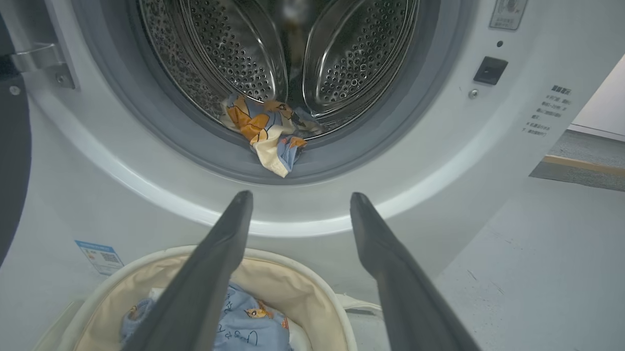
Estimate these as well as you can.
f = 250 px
What's the z-distance of point (x=351, y=263) from the camera?
a. 38.4 centimetres b. 122.2 centimetres c. 68.5 centimetres
a

The garment at (x=269, y=132) is how far from the camera?
a. 31.0 centimetres b. 15.0 centimetres c. 64.4 centimetres d. 7.2 centimetres
a

Of the two, point (x=35, y=309) and point (x=32, y=110), which is closest to the camera?
a. point (x=35, y=309) b. point (x=32, y=110)
b

For point (x=532, y=261) and the blue label sticker at (x=99, y=257), whose distance to the camera is larger?
a. point (x=532, y=261) b. the blue label sticker at (x=99, y=257)
a

Is point (x=553, y=117) more than 40 centimetres from where the picture was taken?
a. No b. Yes
a

How far off is point (x=53, y=240) from whoever took this picture?
a. 17.7 centimetres b. 38.7 centimetres
b

What is the true 3D distance from the garment at (x=269, y=132) to the blue label sticker at (x=99, y=257)?
a. 116.2 centimetres b. 65.9 centimetres c. 37.4 centimetres
c

